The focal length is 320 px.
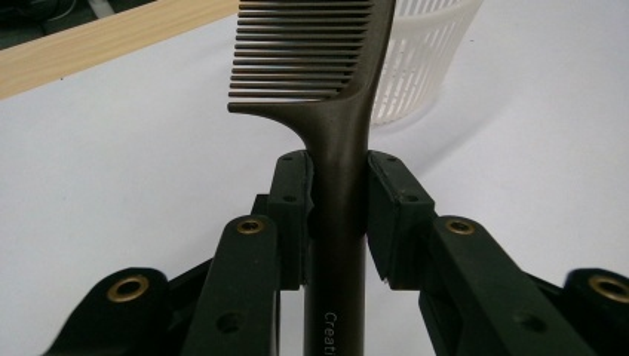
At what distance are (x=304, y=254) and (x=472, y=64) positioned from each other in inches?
11.09

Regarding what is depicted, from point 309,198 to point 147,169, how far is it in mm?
164

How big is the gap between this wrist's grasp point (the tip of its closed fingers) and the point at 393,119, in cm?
14.4

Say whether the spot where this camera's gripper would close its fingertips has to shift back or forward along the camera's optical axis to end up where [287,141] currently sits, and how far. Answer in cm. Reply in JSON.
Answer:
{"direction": "forward", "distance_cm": 11.7}

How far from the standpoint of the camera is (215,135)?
22.9 cm

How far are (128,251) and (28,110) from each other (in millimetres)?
146

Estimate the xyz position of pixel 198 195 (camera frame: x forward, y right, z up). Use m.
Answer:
(0.203, -0.073, -0.011)

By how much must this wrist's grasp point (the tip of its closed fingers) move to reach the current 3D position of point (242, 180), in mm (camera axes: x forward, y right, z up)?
(98, -57, 5)

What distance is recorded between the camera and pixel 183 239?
187 millimetres

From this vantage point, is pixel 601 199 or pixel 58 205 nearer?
pixel 58 205

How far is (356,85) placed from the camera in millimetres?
98

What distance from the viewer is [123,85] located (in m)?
0.252

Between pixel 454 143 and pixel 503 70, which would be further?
pixel 503 70

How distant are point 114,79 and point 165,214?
0.448 feet

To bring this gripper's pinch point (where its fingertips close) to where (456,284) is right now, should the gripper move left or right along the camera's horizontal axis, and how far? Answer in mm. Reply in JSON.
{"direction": "right", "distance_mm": 16}

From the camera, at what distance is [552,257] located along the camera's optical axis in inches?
7.65

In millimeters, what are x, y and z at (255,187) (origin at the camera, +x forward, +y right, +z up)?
(209, -37, -7)

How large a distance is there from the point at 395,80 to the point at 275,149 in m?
0.091

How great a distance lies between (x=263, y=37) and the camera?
99 millimetres

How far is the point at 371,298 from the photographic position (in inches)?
6.93

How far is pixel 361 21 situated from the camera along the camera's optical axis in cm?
9.8

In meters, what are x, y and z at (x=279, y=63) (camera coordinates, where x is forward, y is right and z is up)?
(0.098, -0.010, 0.035)

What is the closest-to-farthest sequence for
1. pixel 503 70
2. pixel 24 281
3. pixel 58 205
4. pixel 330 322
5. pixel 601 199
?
pixel 330 322
pixel 24 281
pixel 58 205
pixel 601 199
pixel 503 70

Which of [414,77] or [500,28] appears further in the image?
[500,28]

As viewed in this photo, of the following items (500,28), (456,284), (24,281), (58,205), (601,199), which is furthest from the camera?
(500,28)

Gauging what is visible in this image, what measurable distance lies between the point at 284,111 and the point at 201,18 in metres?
0.305

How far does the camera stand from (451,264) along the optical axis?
63 mm
